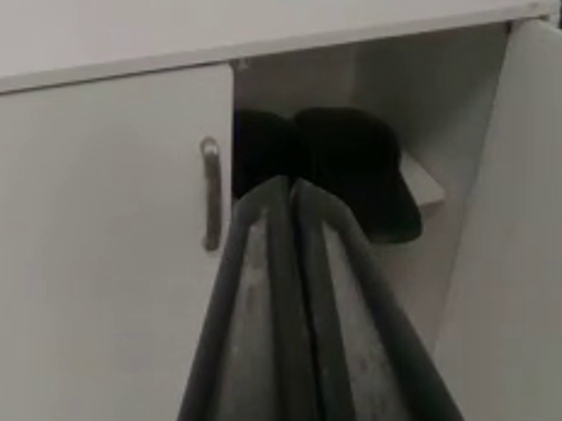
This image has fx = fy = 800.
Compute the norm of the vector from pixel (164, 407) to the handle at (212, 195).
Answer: ~0.210 metres
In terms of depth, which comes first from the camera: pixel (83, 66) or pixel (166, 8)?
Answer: Pixel (83, 66)
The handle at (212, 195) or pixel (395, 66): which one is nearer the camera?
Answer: The handle at (212, 195)
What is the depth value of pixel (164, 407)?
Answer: ~0.632 metres
